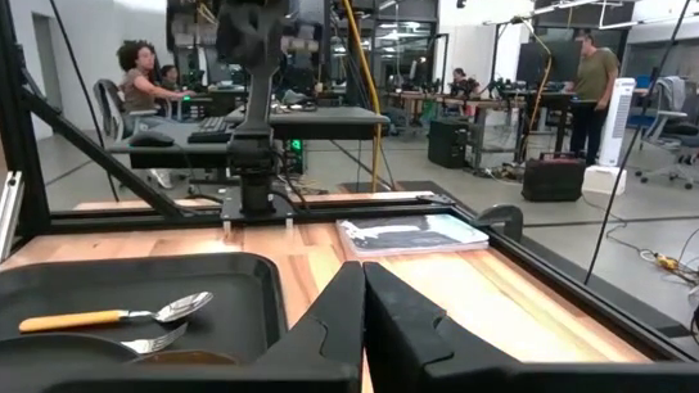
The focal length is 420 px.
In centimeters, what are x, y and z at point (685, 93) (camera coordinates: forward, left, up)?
(461.7, -356.7, 109.9)

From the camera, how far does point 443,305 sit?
1.617 feet

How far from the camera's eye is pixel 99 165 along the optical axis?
2.214 feet

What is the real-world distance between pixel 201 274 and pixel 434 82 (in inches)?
212.46

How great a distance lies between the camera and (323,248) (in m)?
0.635

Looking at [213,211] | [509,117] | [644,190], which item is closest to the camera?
[213,211]

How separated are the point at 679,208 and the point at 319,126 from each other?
3970 mm

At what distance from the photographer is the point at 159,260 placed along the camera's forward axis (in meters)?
0.536

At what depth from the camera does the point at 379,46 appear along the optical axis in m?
5.527

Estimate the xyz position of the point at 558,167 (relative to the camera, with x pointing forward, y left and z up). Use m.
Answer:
(3.872, -1.888, 0.261)

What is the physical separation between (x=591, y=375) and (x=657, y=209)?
14.936ft

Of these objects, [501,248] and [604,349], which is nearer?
[604,349]

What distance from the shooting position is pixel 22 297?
468 mm

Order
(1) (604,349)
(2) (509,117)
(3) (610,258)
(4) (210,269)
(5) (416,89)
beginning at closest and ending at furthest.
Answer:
(1) (604,349) < (4) (210,269) < (3) (610,258) < (2) (509,117) < (5) (416,89)

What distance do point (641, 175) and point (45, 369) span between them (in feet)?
18.397

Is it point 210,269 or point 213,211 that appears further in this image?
point 213,211

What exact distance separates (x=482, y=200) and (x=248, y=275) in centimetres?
363.1

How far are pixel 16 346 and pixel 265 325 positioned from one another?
0.223 metres

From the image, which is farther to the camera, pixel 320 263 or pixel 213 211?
pixel 213 211

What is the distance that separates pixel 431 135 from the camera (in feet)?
17.312

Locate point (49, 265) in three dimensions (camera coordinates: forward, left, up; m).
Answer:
(0.504, 0.386, -0.088)

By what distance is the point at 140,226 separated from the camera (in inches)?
26.98

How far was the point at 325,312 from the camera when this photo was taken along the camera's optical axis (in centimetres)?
7.4
